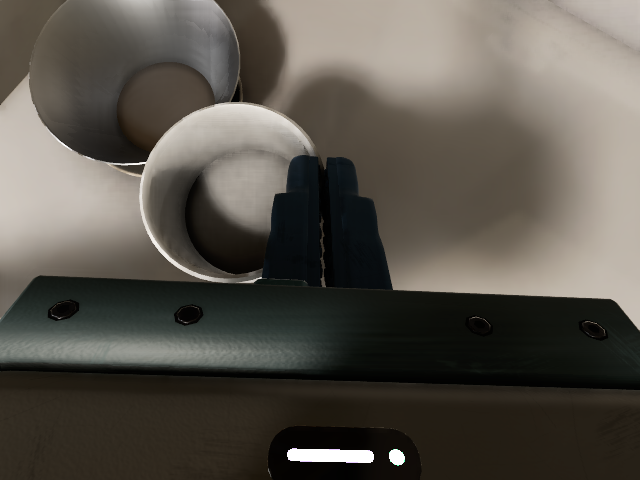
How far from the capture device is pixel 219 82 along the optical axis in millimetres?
274

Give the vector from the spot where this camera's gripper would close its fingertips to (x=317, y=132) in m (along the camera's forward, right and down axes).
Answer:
(0.134, -0.002, -0.053)

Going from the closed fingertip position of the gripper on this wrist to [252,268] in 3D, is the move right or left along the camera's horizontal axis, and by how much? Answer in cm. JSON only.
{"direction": "left", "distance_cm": 3.2}

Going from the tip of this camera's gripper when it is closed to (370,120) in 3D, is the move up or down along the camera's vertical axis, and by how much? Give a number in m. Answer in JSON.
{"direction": "up", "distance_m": 0.062}

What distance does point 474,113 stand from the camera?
0.299m

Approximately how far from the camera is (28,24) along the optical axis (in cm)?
43.6

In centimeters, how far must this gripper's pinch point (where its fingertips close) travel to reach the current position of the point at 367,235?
5.3

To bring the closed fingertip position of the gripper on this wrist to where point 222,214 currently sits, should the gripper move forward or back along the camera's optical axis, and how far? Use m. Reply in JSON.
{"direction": "forward", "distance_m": 0.037}

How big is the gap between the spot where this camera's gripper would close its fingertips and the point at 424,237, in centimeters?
14.1

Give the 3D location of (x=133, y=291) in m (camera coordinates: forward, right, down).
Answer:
(0.075, -0.033, 0.009)

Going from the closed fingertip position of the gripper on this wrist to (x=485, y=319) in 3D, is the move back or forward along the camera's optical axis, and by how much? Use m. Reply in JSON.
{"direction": "back", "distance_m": 0.087}

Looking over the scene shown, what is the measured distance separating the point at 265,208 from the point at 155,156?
0.054 meters

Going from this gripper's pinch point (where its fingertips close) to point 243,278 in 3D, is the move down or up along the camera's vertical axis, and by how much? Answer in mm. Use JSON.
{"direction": "down", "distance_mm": 38}

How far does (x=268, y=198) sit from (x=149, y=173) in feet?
0.181

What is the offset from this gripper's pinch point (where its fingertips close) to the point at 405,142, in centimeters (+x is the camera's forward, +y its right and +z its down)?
(13.3, 6.0, -4.5)

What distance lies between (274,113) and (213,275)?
0.227ft

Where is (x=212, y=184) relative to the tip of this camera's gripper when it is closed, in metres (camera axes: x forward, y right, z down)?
(0.040, -0.052, -0.003)

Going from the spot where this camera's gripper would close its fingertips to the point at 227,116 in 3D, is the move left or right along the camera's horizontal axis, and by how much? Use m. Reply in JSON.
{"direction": "left", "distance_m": 0.039}

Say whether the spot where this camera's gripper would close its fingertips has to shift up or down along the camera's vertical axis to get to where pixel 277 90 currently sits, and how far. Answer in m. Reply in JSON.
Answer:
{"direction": "up", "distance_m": 0.085}

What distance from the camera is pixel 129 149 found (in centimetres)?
26.8
